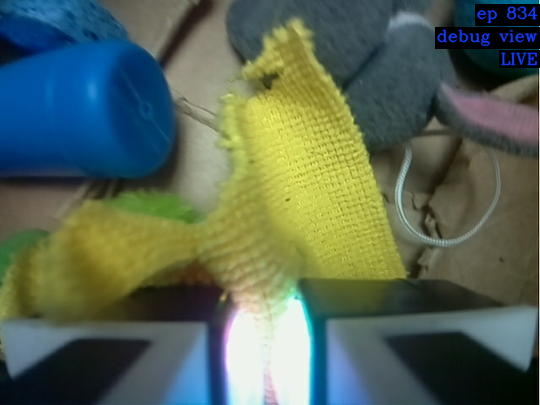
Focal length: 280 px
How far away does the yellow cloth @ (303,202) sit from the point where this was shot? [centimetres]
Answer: 8
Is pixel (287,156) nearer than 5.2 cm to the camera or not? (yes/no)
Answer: No
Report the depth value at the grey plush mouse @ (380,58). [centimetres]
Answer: 6
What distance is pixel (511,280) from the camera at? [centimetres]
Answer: 10
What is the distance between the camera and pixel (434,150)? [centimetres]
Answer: 9
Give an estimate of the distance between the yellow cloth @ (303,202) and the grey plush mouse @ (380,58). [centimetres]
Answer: 4
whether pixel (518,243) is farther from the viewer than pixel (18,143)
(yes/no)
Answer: Yes
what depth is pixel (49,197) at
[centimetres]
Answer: 10
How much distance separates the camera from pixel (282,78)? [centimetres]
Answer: 7
